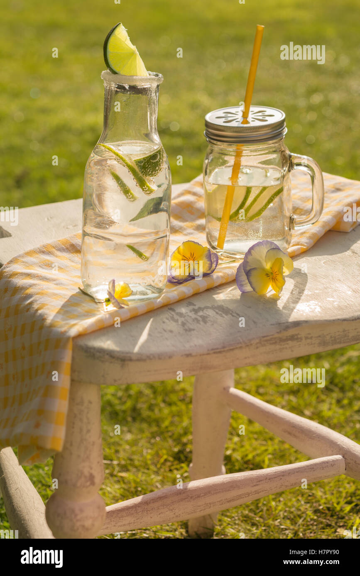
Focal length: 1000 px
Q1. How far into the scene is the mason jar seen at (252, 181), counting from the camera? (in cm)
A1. about 91 cm

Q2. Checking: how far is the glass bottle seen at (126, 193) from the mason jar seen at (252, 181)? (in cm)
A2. about 14 cm

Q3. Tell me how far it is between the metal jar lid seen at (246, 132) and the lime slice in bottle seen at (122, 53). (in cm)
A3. about 14 cm

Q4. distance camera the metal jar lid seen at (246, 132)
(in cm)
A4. about 89 cm

